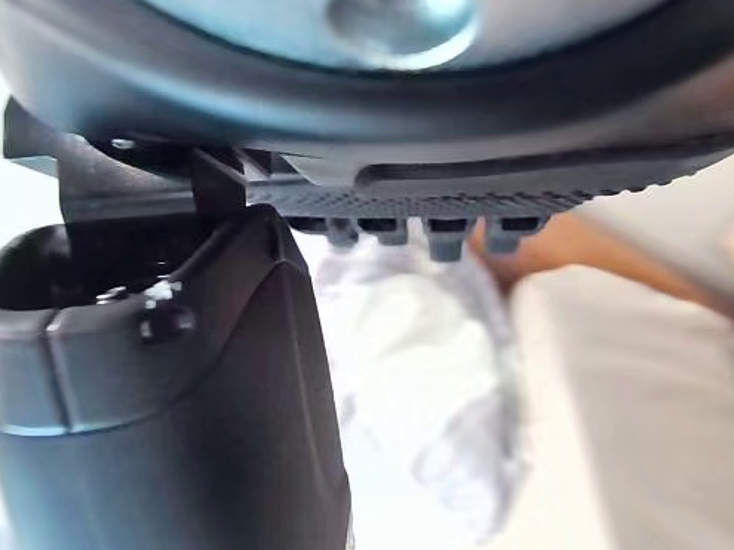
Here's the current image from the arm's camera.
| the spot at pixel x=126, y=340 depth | 46 millimeters. |
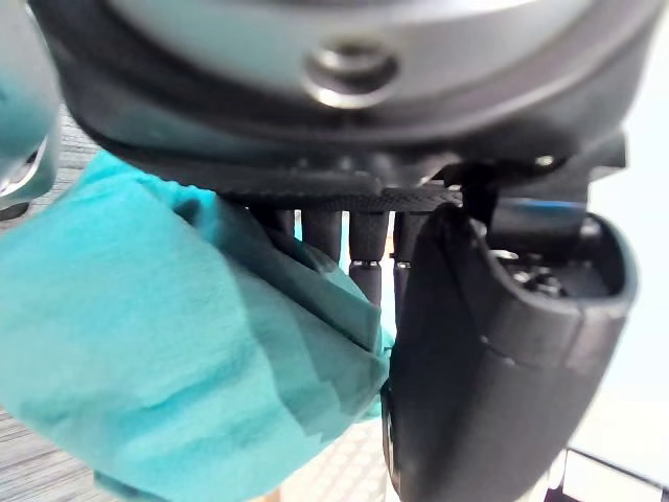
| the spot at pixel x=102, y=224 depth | 66 millimeters. |
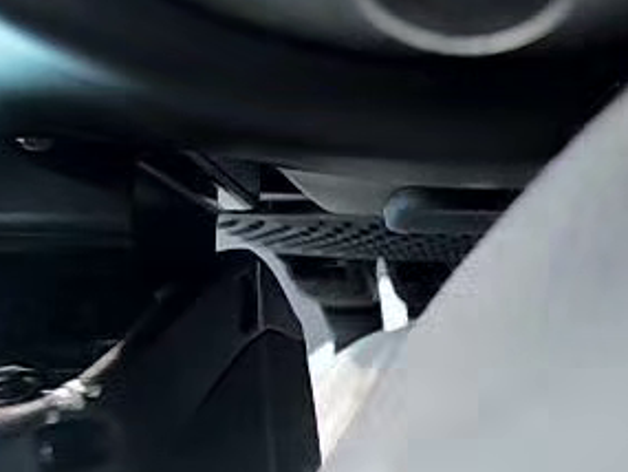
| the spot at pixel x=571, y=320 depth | 42 millimeters. |
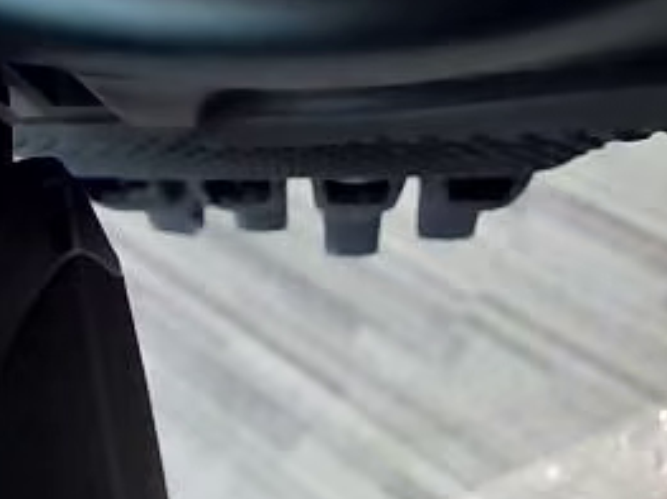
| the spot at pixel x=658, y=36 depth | 68 millimeters. |
